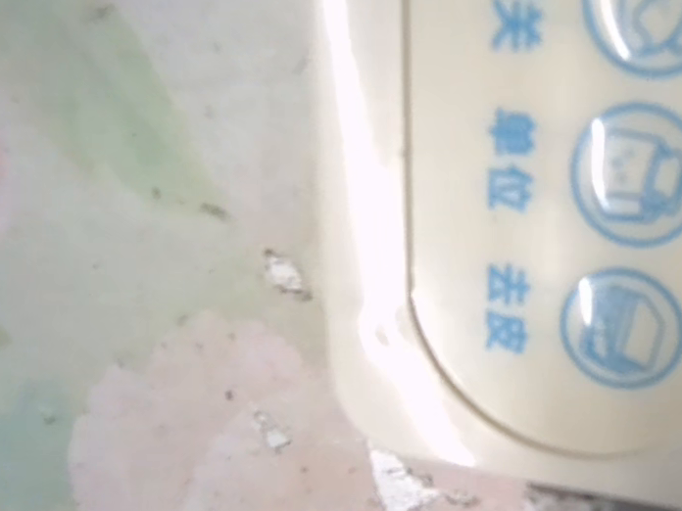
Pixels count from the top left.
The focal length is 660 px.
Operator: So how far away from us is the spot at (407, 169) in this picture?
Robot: about 0.073m
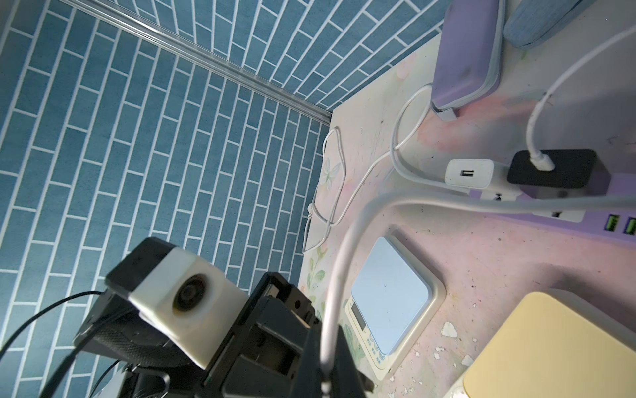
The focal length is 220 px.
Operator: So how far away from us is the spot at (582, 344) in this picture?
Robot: about 0.170m
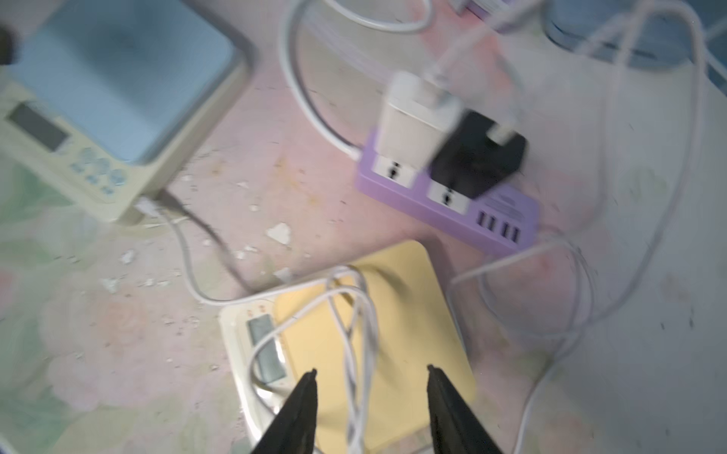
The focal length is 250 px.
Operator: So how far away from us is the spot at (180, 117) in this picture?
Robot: about 0.202m
